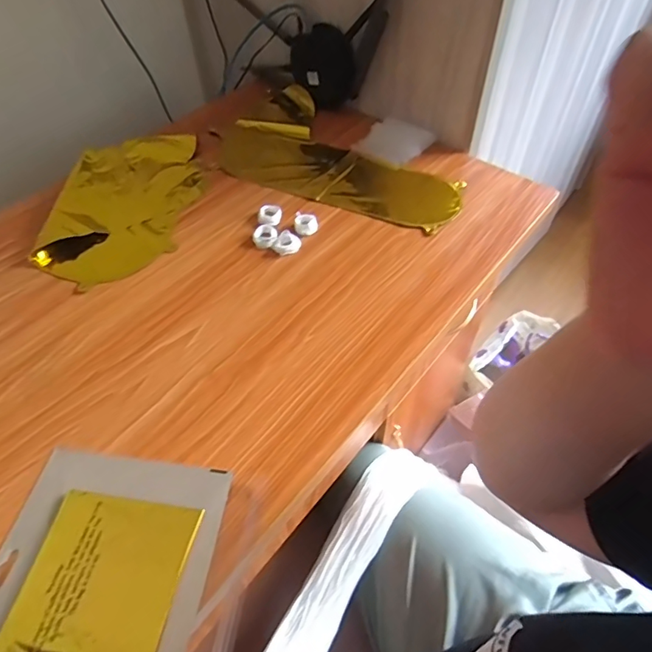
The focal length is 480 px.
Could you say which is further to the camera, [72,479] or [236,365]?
[236,365]

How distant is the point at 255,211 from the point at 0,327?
12.29 inches

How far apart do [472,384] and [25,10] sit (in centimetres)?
110.9

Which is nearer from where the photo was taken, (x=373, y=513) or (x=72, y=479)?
(x=72, y=479)

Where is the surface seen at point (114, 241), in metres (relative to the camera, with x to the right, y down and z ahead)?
(-0.262, -0.104, 0.587)

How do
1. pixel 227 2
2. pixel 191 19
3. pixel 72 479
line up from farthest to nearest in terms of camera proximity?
pixel 191 19
pixel 227 2
pixel 72 479

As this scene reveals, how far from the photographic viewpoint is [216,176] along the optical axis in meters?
0.662

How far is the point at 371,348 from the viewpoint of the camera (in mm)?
476

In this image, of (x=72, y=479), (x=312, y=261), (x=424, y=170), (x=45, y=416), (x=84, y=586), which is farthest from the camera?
(x=424, y=170)

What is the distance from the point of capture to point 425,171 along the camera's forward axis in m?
0.670

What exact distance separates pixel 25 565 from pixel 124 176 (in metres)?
0.498

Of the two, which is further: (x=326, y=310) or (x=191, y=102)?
(x=191, y=102)

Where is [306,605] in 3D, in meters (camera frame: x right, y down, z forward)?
(-0.021, 0.311, 0.530)

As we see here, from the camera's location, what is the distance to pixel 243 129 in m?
0.734

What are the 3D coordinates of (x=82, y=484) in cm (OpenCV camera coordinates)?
(-20.0, 13.0, 39.1)

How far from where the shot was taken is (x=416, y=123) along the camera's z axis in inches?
27.88

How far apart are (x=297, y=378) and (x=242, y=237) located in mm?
214

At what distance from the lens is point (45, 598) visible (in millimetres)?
336

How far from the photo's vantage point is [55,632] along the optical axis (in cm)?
32.2

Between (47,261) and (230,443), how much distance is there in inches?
13.73

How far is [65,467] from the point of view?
1.317 ft

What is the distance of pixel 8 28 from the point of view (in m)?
0.789

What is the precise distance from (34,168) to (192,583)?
0.936 m
